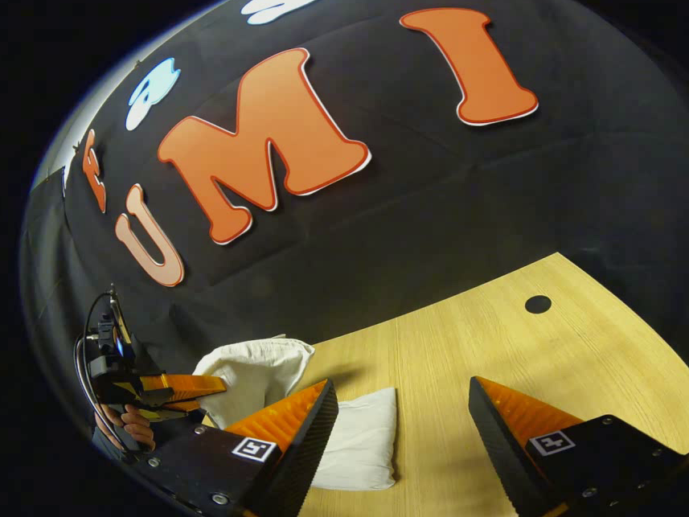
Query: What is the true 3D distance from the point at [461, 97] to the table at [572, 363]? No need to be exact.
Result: Roughly 507 millimeters.
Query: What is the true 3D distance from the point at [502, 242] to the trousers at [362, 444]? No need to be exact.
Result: Roughly 498 millimeters.
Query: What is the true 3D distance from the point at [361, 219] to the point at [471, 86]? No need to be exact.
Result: Roughly 324 millimeters.
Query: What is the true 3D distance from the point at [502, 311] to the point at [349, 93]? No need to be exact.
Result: Roughly 525 millimeters.
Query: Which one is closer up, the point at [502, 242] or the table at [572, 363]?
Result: The table at [572, 363].
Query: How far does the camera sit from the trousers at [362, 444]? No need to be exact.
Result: Roughly 304 millimeters.
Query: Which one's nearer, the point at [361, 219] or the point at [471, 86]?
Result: The point at [471, 86].
